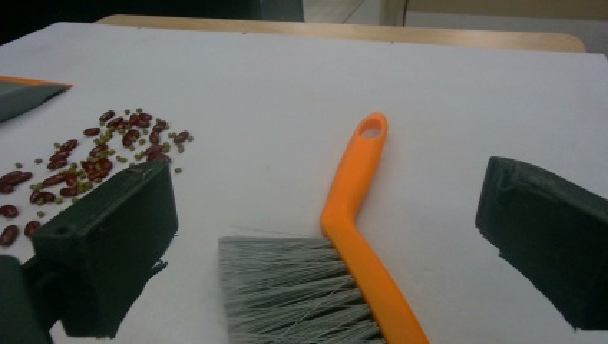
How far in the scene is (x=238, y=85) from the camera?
0.326 m

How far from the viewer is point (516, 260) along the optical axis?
0.074 m

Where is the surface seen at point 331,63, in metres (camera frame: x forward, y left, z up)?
(0.339, -0.032, 0.119)

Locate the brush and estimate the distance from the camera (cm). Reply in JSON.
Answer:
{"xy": [354, 194], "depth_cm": 18.9}

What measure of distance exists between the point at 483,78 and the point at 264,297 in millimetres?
275

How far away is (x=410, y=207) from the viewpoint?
19.1 centimetres

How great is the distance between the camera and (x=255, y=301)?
15.9 cm

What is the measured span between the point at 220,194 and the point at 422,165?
0.142 m

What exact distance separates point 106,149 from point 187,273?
157mm

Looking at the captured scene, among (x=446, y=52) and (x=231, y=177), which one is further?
(x=446, y=52)

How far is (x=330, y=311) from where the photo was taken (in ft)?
0.494

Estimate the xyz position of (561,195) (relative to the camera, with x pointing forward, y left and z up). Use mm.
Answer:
(66, -55, -5)

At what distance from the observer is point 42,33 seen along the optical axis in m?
0.525

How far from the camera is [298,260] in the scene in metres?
0.173

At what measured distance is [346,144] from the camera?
241mm

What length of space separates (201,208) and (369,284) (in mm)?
120

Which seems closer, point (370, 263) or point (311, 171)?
point (370, 263)

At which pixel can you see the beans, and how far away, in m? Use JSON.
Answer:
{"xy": [92, 156], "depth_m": 0.261}

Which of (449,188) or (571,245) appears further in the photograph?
(449,188)
